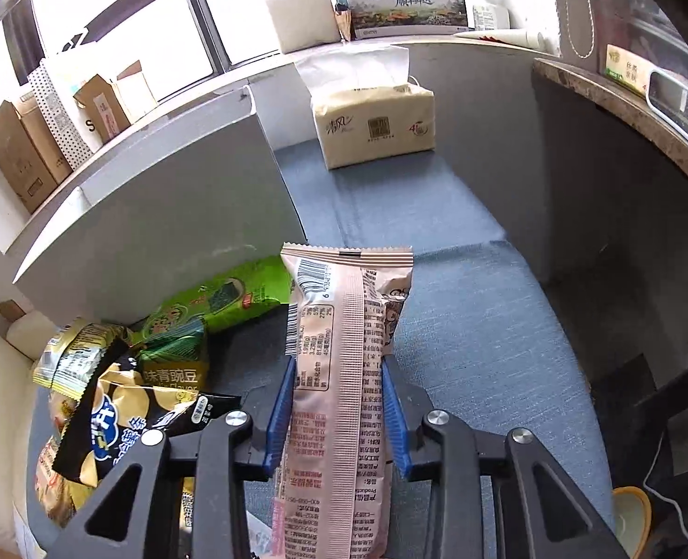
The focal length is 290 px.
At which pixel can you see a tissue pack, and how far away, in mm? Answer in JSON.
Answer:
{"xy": [372, 126], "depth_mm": 281}

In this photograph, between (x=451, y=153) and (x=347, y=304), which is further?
(x=451, y=153)

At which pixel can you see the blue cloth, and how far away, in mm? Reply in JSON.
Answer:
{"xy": [470, 294], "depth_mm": 179}

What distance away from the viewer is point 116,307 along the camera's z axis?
203 mm

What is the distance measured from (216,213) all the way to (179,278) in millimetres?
70

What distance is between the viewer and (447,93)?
0.362 meters

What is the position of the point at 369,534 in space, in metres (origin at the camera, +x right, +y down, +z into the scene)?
(0.011, 0.097, 0.077)

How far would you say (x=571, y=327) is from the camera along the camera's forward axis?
0.689 meters

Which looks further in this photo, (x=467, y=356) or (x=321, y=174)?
(x=321, y=174)

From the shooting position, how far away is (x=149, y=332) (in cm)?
18.7

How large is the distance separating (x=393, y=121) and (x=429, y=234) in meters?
0.148

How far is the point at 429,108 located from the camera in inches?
10.52

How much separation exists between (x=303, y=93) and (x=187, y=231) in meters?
0.293

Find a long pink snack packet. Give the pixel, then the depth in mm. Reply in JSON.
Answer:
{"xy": [340, 387], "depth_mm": 106}

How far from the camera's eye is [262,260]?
0.225 metres

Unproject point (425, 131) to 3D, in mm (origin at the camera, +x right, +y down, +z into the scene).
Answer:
(94, -170, 288)

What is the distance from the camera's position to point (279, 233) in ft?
0.720

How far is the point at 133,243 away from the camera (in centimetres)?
17.4

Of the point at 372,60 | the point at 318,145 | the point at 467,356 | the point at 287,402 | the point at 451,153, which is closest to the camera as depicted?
the point at 287,402

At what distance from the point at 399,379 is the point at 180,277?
0.648 ft
